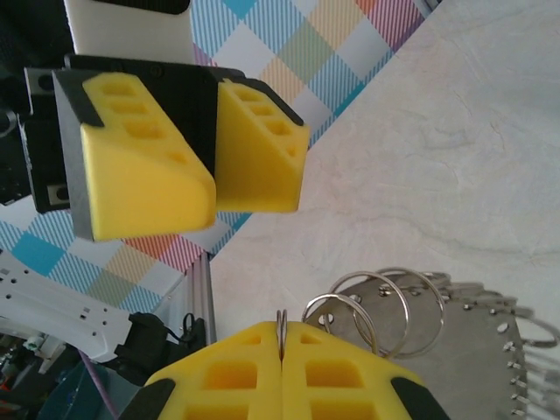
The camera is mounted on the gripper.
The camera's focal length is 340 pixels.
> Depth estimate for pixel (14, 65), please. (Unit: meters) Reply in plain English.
The camera is separated from pixel (14, 65) by 0.176 m.
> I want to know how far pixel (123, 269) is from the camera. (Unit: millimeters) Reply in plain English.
Measured from the camera, pixel (123, 269) is 809 mm away.
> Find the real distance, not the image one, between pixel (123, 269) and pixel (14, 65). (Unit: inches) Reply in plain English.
A string stretched from pixel (123, 269) to pixel (14, 65) would measure 27.7 in.
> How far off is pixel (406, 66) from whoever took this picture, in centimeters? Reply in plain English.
The distance from the camera to pixel (406, 66) is 60.0 cm.
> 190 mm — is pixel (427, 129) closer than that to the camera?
No
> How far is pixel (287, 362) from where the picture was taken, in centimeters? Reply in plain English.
The camera sees pixel (287, 362) at a depth of 6.9 cm.
